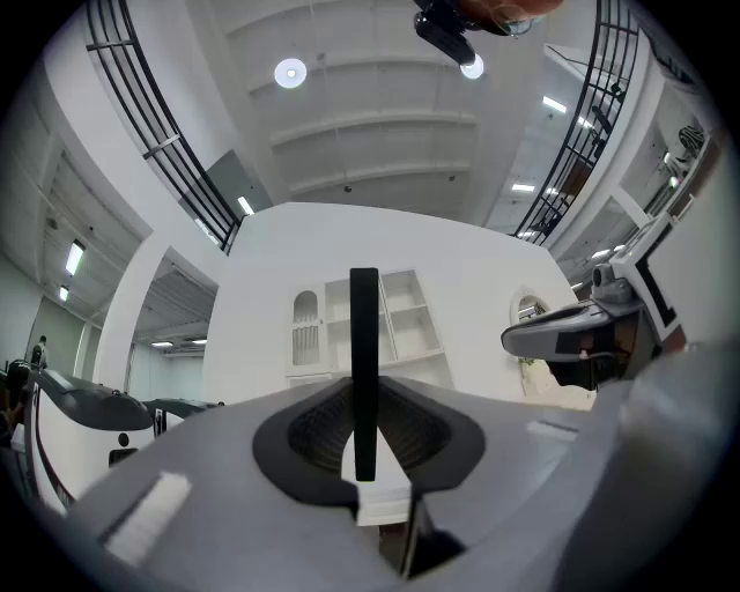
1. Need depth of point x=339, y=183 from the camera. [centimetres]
That's 433.1 cm.
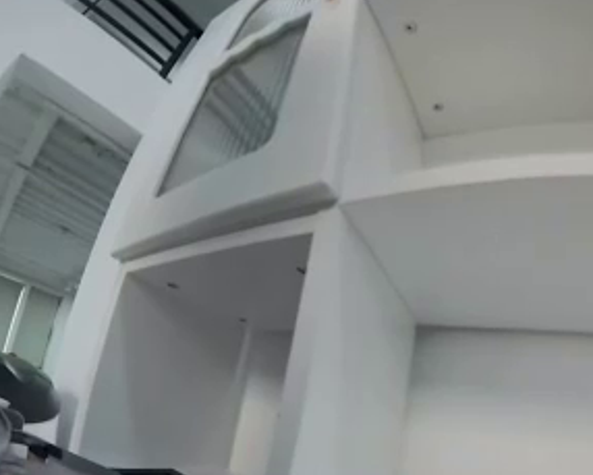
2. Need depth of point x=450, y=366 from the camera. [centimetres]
That's 31.3 cm.
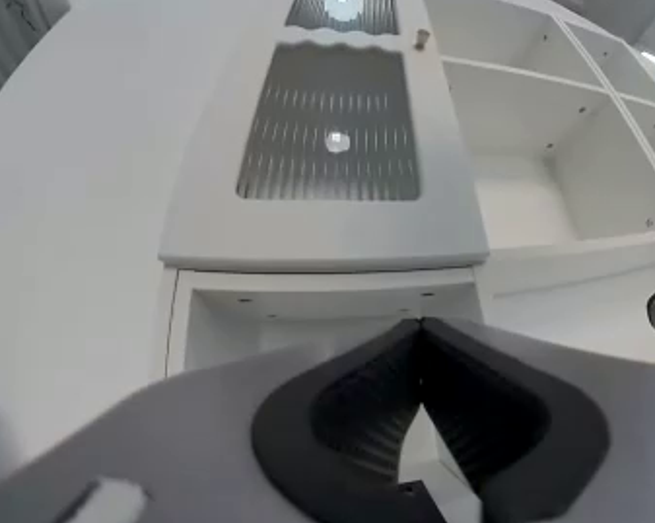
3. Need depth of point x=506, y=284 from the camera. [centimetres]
That's 39.0 cm.
